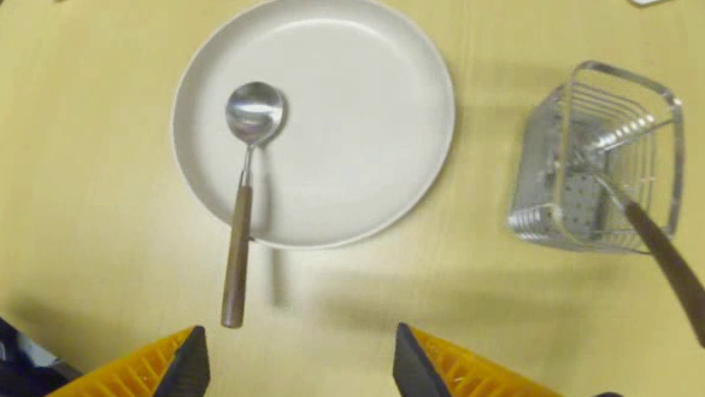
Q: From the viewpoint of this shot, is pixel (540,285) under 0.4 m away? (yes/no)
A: yes
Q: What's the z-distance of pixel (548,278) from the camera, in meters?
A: 0.263 m
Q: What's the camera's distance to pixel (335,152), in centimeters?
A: 29.3 cm
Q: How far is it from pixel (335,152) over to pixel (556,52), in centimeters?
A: 21.6 cm
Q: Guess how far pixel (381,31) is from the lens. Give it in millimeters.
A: 292 mm
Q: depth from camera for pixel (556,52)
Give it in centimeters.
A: 28.6 cm
